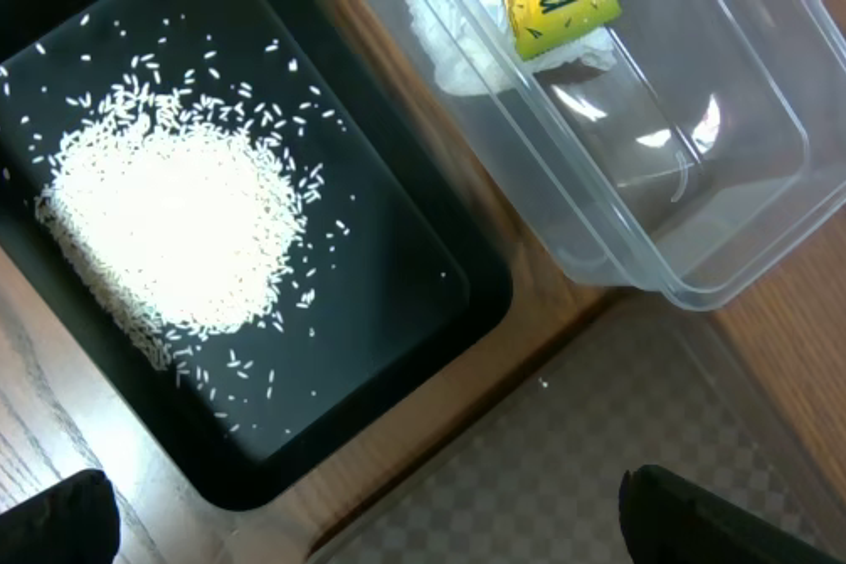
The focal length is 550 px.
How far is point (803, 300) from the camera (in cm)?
34.3
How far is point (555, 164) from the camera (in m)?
0.238
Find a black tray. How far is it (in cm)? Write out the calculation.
Location: (416, 292)
Edge pixels: (43, 298), (352, 56)
Span in the image = sqrt((352 - 43)^2 + (298 - 56)^2) = 392 px
True span: about 20.4 cm
Depth = focal length * true span / span in the image = 550 * 20.4 / 392 = 28.6 cm
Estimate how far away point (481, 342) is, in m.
0.316
